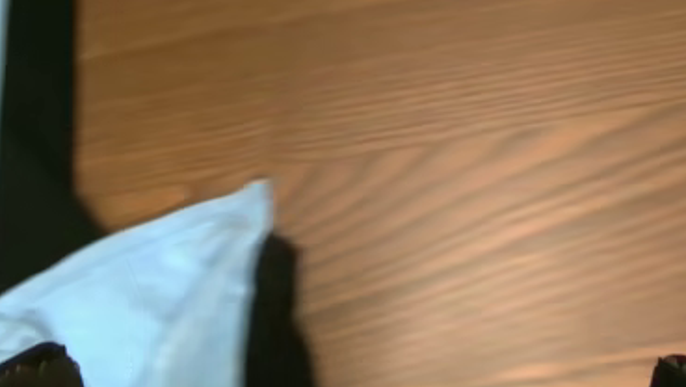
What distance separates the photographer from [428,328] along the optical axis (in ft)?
0.977

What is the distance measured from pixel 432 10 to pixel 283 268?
168 mm

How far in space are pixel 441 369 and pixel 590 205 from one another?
11.3 cm

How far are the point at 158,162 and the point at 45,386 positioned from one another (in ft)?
0.816

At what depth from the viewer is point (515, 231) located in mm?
307

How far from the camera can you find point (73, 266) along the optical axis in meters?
0.291

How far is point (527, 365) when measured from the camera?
29.1 cm

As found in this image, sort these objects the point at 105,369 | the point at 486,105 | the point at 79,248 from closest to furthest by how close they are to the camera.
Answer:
the point at 105,369 < the point at 79,248 < the point at 486,105

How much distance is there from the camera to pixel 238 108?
1.094 ft

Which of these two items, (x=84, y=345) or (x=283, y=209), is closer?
(x=84, y=345)

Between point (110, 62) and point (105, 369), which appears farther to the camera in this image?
point (110, 62)

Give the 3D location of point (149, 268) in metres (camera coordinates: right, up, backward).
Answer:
(-0.092, -0.036, -0.293)

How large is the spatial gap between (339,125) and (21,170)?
0.167 meters

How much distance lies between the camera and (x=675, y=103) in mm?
319

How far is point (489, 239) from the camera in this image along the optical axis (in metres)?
0.307

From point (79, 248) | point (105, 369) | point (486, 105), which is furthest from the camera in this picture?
point (486, 105)

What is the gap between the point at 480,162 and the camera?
1.042ft

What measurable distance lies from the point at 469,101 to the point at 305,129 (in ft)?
0.297

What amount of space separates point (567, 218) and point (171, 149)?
21.2 centimetres

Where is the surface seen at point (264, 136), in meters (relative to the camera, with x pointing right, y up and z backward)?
(-0.042, 0.031, -0.328)

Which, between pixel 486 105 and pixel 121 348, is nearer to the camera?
pixel 121 348

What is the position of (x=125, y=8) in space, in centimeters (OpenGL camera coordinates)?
(-12.8, 10.9, -35.4)

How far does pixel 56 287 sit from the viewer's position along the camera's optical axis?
28.8cm
